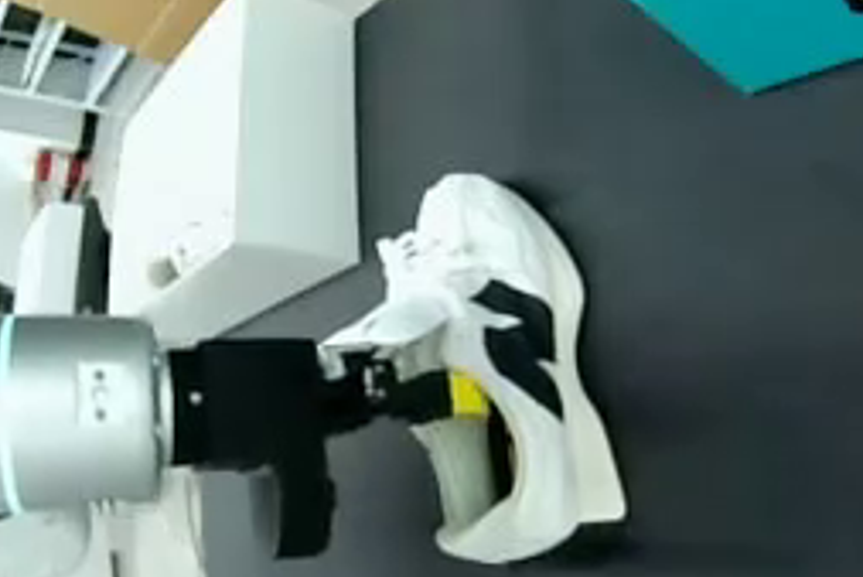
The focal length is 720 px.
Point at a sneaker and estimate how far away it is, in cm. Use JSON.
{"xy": [486, 295], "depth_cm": 46.8}
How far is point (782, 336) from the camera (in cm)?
39.6
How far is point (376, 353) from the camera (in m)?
0.369
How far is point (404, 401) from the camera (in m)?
0.407
